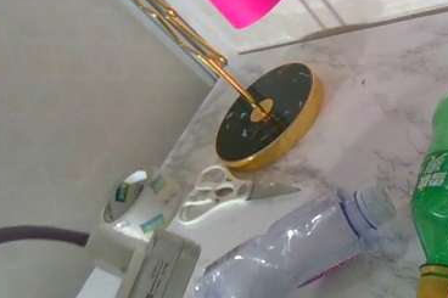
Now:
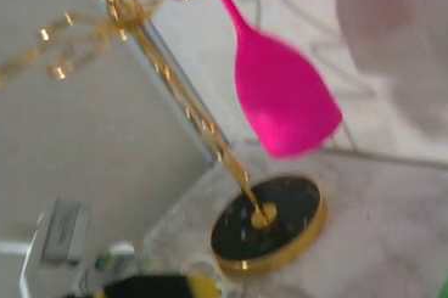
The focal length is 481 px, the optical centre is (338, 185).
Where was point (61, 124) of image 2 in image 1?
[52, 71]
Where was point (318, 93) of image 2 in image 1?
out of view
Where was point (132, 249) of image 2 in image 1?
[144, 174]
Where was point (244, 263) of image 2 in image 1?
[249, 158]
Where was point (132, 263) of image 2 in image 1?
[147, 186]
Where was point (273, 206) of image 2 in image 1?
[269, 99]
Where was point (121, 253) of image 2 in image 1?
[136, 180]
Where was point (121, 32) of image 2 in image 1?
out of view
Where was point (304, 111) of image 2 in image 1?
out of view
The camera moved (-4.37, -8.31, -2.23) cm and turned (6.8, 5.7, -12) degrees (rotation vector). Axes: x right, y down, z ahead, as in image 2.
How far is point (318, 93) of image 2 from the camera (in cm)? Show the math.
Same point in image 1: out of view, so can't triangulate
Estimated depth: about 42.1 cm
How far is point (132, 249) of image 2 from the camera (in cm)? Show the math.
Same point in image 1: (144, 174)
Lens distortion: small
With the camera's turn undone = (144, 174) rotated by (-6.8, -5.7, 12) degrees = (87, 184)
Disparity in y = 184 - 249 = -65 px
Pixels from centre = 184 - 185 = -1 px
Depth = (focal length * move down - pixels from centre * move ahead) / disparity = (481 * (-8.31) - (-1) * (-2.23)) / (-65) = (-3997.11 - 2.23) / (-65) = -3999.34 / (-65) = 61.5 cm
